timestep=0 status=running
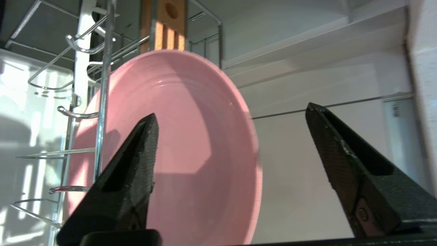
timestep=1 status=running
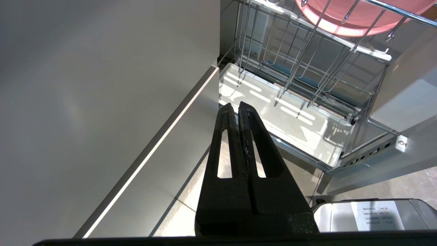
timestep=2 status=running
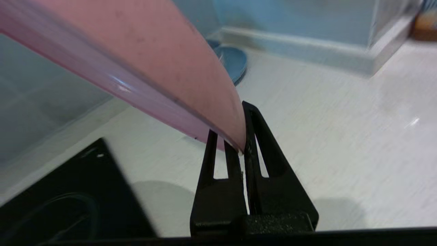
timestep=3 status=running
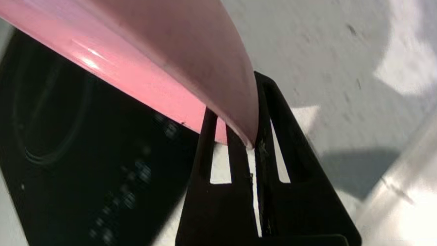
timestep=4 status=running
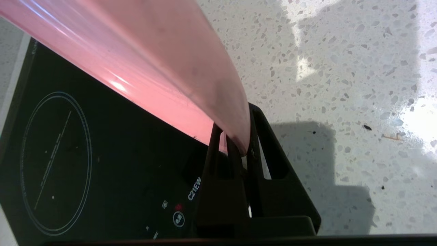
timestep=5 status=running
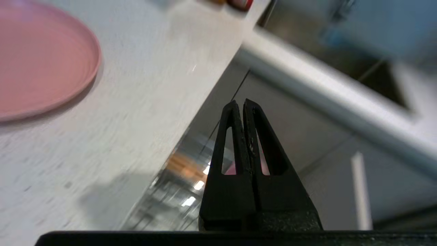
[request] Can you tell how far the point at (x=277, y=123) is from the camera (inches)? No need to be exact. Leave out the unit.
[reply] 24
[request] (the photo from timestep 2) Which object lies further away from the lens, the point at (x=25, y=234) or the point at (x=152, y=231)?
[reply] point at (x=25, y=234)
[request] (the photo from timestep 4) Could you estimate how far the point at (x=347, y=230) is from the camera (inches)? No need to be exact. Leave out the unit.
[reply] 5
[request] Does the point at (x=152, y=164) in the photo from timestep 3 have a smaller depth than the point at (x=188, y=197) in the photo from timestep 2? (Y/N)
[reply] Y
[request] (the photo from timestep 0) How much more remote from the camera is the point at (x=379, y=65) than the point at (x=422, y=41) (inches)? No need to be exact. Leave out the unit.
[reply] 2
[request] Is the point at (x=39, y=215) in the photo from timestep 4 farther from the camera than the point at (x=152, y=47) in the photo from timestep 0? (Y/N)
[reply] Y
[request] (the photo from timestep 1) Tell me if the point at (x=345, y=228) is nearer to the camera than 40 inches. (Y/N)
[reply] Y
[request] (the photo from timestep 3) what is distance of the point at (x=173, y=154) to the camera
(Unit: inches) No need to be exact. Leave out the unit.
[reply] 10
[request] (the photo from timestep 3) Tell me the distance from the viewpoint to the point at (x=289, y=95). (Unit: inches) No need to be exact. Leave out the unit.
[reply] 8
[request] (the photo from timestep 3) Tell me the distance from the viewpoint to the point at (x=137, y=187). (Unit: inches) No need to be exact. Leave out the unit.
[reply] 11
